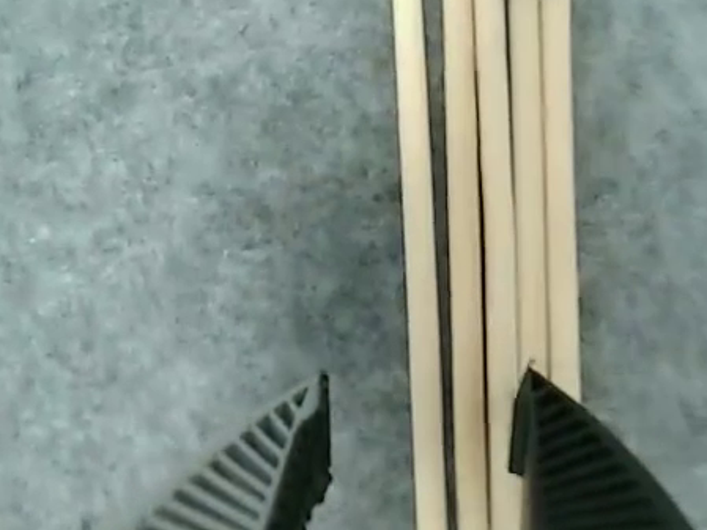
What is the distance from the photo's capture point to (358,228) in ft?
0.450

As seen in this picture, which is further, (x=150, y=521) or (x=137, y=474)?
(x=137, y=474)

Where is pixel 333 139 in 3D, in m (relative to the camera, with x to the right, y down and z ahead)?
(-0.004, -0.024, 0.138)

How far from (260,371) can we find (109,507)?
0.130 ft

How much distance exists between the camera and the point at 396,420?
0.449ft

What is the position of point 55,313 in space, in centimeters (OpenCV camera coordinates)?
(-5.7, 0.9, 14.1)

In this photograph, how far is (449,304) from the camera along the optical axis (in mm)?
135

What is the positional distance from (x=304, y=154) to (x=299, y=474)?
0.203 ft

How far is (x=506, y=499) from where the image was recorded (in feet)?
0.421

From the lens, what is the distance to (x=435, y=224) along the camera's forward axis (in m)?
0.136

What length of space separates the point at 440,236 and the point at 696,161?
0.166 feet

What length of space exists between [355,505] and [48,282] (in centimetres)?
7.3

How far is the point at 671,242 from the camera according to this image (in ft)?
0.436

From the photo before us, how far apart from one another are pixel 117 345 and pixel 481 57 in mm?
88

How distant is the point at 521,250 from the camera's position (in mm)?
129

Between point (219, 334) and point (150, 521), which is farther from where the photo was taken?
point (219, 334)

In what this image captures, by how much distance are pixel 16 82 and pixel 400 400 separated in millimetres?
96

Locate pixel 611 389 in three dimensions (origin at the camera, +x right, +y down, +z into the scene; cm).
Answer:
(4.9, 2.4, 13.4)

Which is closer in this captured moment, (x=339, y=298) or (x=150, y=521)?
(x=150, y=521)

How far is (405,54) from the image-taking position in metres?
0.134

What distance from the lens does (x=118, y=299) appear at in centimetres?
14.0
